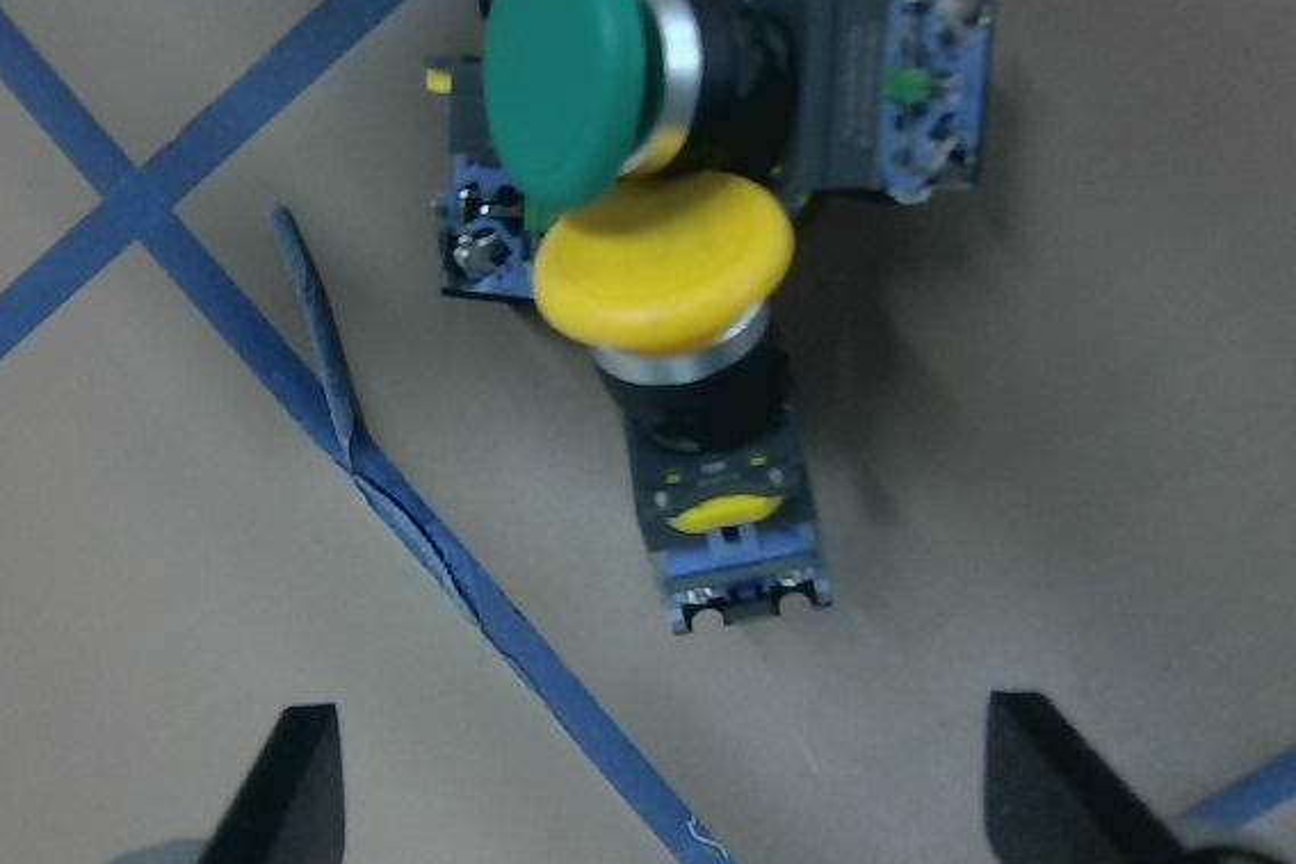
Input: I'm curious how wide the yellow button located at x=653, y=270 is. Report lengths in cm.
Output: 3.6 centimetres.
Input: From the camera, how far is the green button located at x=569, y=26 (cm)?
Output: 14.0 centimetres.
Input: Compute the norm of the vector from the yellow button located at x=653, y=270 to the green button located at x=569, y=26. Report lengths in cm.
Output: 3.5 centimetres.
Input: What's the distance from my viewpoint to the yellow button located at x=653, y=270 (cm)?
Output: 14.8 centimetres.
